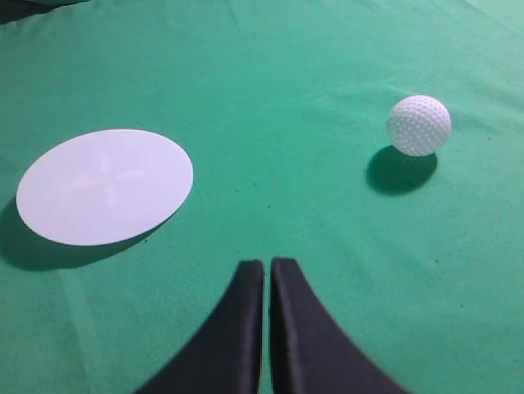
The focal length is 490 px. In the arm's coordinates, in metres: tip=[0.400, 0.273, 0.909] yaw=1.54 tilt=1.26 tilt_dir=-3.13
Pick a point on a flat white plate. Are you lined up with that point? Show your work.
Flat white plate: pixel (103, 186)
Spot straight below the gripper: below the picture
Gap right in the picture ≈ -0.131 m
Gap up in the picture ≈ 0.187 m
Picture right, in the arm's axes = (cos(yaw), sin(yaw)) = (cos(1.54), sin(1.54)) = (0.031, 1.000)
Picture up, in the arm's axes = (-sin(yaw), cos(yaw)) = (-1.000, 0.031)
Move = gap right * picture right + gap up * picture up = -0.131 * (0.031, 1.000) + 0.187 * (-1.000, 0.031) = (-0.191, -0.125) m
Target = tip + move = (0.400, 0.273) + (-0.191, -0.125) = (0.209, 0.148) m
Distance to move = sqrt((-0.191)^2 + (-0.125)^2) = 0.228 m
Lined up (within 0.02 m)? 0.228 >= 0.02, so no
